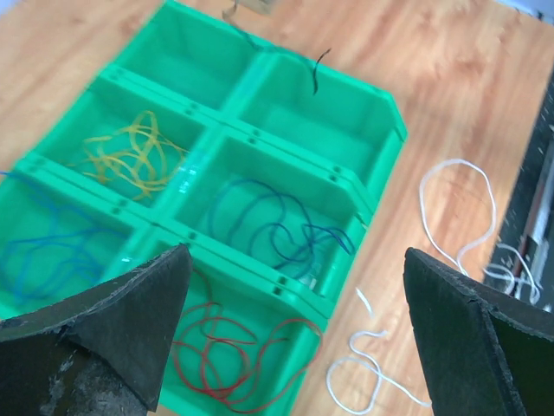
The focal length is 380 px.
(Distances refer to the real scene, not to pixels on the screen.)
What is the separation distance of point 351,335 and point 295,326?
66mm

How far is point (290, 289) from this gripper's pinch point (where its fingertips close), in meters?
0.18

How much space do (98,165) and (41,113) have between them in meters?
0.11

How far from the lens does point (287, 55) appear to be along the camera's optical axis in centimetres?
41.9

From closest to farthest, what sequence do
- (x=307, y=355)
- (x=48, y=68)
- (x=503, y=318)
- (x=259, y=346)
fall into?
1. (x=503, y=318)
2. (x=307, y=355)
3. (x=259, y=346)
4. (x=48, y=68)

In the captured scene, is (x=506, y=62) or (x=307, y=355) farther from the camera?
(x=506, y=62)

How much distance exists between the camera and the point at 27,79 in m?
0.48

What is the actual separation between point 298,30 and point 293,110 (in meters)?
0.14

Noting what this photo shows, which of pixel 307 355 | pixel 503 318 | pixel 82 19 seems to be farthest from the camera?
pixel 82 19

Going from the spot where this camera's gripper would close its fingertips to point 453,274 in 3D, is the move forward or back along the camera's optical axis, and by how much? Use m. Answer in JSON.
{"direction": "back", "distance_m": 0.038}

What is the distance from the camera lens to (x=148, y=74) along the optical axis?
0.49m

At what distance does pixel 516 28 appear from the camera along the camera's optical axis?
1.854 feet

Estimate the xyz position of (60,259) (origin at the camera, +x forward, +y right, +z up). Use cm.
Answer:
(39.8, -22.4, -5.4)

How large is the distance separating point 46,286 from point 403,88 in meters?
0.49

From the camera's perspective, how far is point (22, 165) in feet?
1.16

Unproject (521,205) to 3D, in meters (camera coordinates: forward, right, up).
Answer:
(0.458, 0.313, 0.003)

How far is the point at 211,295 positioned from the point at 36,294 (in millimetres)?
173

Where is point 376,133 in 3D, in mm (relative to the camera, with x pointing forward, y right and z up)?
(448, 120, 91)

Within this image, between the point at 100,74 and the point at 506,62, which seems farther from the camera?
the point at 506,62

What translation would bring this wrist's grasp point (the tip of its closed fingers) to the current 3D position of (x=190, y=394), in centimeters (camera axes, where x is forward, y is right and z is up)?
(17.6, -8.2, -14.2)

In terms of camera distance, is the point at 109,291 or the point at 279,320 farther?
the point at 279,320

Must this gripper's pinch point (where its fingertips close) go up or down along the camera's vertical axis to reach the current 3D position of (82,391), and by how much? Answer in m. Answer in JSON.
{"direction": "down", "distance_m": 0.019}

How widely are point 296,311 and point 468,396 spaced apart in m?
0.24

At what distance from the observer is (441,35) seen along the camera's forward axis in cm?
55.0

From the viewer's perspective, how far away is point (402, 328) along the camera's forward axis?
38.6 cm

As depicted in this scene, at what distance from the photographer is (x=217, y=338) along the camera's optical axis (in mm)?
371

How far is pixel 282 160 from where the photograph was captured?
36.7 centimetres
